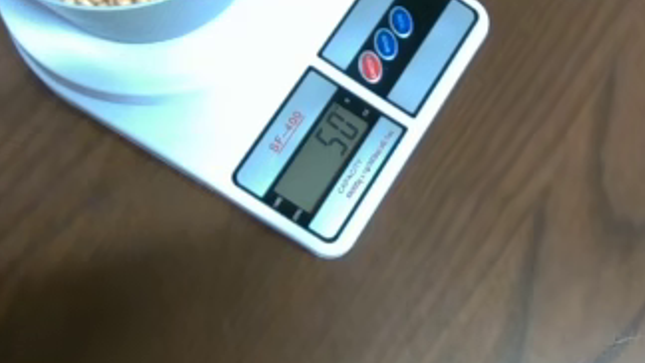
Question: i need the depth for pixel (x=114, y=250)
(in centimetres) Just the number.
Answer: 31.6

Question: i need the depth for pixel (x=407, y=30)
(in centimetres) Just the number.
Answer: 32.5

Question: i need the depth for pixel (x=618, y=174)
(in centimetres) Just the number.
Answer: 31.4

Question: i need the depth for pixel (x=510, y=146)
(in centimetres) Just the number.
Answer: 32.2

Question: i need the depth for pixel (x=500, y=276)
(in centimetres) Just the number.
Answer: 30.1

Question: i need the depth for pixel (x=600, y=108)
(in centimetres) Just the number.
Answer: 32.5

